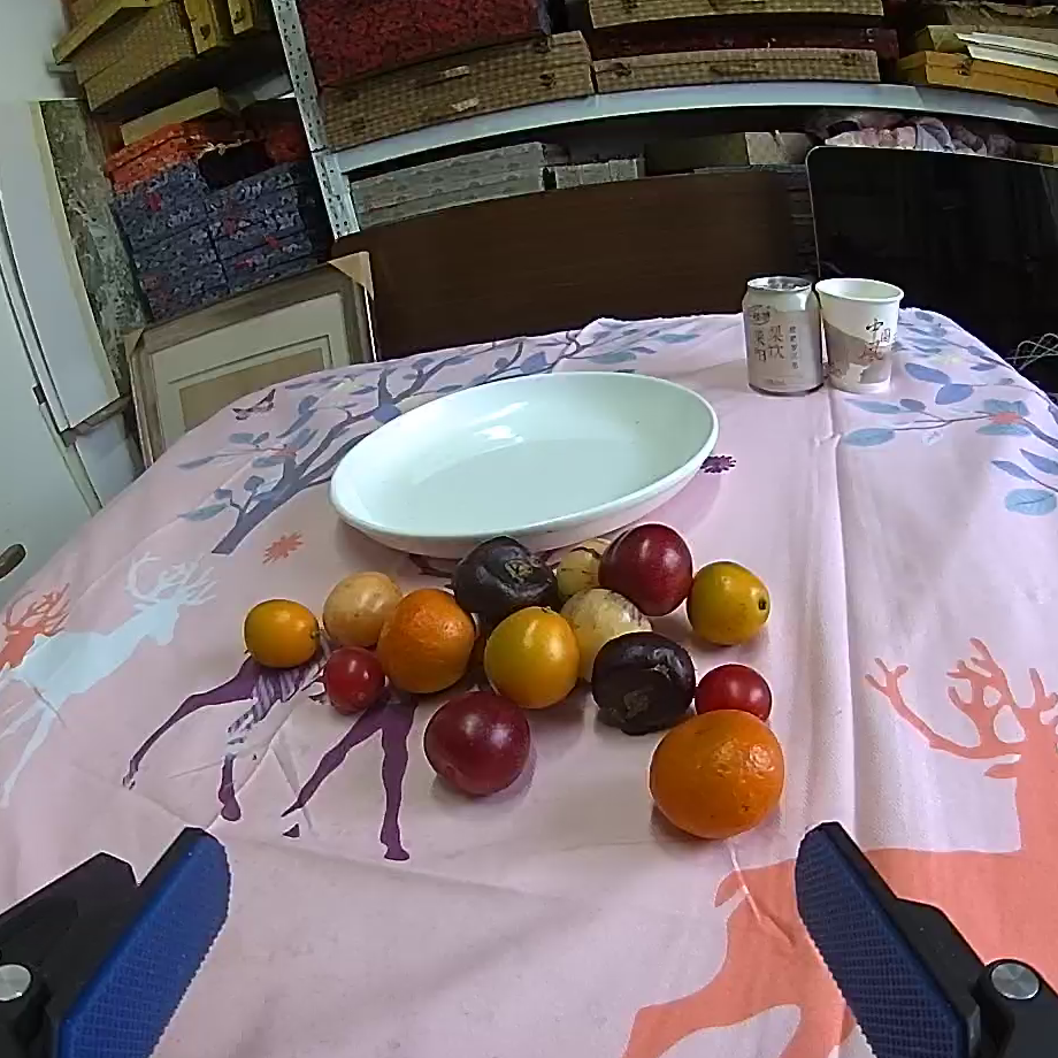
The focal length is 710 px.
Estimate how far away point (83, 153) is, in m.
1.179
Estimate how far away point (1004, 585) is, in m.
0.287
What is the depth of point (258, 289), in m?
1.300
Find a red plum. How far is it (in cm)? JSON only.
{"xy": [477, 742], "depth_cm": 25.6}
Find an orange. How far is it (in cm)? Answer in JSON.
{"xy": [715, 773], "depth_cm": 21.9}
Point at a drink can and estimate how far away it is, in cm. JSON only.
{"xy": [782, 334], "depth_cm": 49.3}
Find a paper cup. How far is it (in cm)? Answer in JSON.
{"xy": [859, 334], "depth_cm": 46.7}
